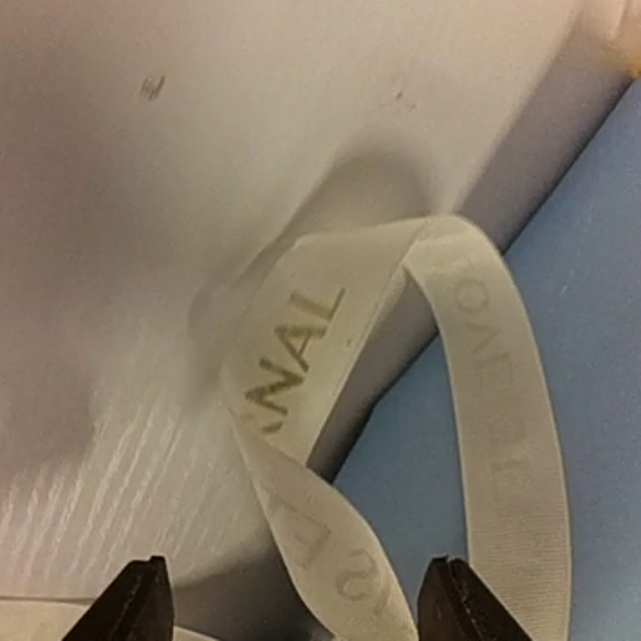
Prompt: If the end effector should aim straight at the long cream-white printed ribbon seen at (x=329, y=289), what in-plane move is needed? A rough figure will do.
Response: right by 0 centimetres / up by 3 centimetres

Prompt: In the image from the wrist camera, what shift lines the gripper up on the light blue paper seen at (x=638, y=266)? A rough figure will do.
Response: right by 9 centimetres / up by 2 centimetres

